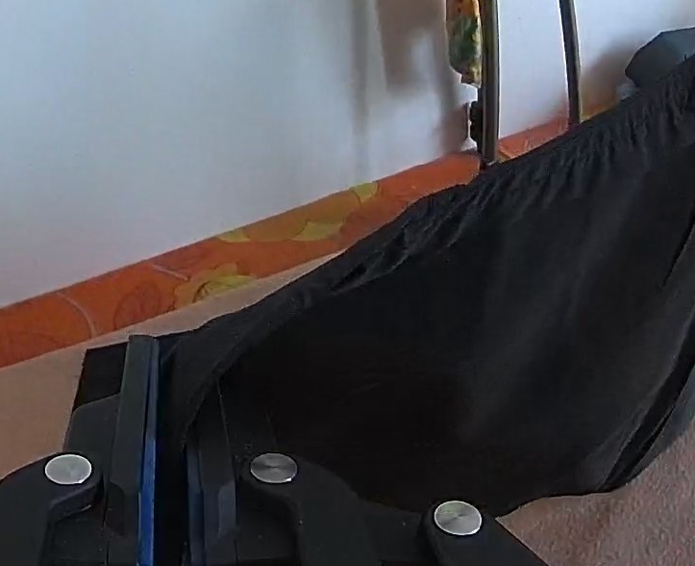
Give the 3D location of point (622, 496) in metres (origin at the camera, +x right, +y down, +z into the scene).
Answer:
(0.165, 0.123, 0.301)

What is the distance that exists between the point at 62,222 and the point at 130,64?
15.6cm

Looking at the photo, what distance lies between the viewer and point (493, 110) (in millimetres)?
478

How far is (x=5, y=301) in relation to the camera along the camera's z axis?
0.492 metres

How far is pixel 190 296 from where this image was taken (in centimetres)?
48.3

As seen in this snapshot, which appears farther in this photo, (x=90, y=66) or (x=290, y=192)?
(x=290, y=192)

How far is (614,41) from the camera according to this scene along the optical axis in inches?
23.67

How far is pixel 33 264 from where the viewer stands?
1.579 feet

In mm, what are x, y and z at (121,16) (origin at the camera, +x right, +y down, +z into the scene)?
(-161, -197, 385)

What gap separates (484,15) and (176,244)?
339 millimetres

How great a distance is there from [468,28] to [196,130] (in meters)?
0.245

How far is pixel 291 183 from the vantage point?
54.6 cm

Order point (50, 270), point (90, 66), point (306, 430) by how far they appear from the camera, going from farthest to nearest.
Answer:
1. point (50, 270)
2. point (90, 66)
3. point (306, 430)

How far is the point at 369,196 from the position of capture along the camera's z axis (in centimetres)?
56.6

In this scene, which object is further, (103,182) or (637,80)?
(637,80)

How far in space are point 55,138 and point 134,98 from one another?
0.237 ft

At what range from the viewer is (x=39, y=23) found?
35.9 cm

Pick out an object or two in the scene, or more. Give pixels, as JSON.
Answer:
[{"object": "black pants", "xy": [517, 321]}]
